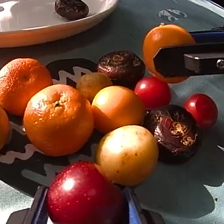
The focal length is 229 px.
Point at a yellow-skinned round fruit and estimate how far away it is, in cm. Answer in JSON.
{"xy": [126, 154], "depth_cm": 12.5}
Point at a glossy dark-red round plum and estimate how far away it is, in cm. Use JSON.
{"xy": [84, 203], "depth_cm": 10.0}
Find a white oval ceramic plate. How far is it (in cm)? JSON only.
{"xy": [107, 10], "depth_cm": 21.9}
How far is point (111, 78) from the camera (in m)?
0.186
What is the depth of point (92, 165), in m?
0.116
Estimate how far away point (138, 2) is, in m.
0.309
